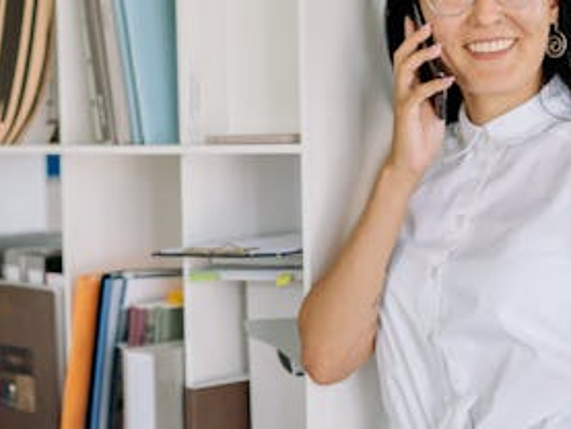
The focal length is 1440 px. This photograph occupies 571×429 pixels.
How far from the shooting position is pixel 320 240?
2.12 meters

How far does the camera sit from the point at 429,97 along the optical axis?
210cm

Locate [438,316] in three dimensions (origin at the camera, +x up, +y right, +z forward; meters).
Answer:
(-0.14, 0.21, 1.98)

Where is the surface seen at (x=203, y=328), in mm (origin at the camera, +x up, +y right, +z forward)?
(-186, -134, 2356)

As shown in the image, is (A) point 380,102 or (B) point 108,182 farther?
(B) point 108,182

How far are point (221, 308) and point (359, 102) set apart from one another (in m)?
0.44

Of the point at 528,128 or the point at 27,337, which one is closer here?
the point at 528,128

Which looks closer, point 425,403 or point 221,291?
point 425,403

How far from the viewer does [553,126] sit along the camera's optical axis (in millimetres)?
1966

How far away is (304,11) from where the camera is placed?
2068 millimetres

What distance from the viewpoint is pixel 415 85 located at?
6.75ft

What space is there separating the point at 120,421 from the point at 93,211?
0.40 meters

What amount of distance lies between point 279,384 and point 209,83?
496 millimetres

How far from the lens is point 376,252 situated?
2006 mm

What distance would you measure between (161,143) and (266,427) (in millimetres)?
501

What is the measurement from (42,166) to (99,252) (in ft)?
2.95

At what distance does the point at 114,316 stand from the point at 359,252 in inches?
26.4

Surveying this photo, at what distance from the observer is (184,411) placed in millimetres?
2363

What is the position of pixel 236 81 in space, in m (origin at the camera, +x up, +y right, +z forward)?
(0.22, -0.08, 2.37)

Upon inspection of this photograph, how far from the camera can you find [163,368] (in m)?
2.38

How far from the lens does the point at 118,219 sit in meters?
2.74
